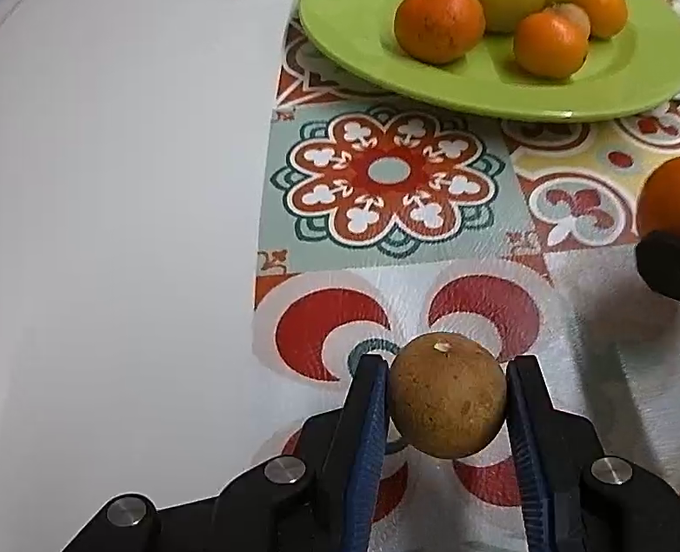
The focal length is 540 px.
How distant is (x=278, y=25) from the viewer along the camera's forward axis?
282mm

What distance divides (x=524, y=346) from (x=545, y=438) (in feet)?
0.258

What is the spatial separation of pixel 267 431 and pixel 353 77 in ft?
0.560

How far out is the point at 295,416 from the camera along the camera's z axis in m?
0.152

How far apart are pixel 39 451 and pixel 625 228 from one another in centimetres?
22.3

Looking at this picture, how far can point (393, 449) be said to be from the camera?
0.143m

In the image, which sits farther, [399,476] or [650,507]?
[399,476]

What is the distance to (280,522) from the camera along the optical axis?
7.4 cm

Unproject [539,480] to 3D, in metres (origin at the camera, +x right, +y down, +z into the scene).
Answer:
(0.030, 0.032, 0.075)

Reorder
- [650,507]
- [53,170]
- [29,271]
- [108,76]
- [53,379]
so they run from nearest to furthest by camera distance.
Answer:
[650,507], [53,379], [29,271], [53,170], [108,76]

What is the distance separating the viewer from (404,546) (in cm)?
12.8

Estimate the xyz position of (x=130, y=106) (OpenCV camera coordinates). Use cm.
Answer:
(-10.9, -8.2, 24.8)

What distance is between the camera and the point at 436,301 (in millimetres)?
170

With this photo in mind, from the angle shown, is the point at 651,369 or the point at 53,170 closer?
the point at 651,369

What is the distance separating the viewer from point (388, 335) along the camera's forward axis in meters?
0.165

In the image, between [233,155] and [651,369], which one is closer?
[651,369]

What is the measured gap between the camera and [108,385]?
0.162 m

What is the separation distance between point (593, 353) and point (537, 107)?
0.333 feet

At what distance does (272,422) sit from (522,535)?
76mm

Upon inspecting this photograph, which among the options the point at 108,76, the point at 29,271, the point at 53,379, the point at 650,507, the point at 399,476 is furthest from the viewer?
the point at 108,76

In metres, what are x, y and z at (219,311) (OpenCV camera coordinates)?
(-0.040, 0.012, 0.175)

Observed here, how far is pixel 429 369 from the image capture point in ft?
0.351
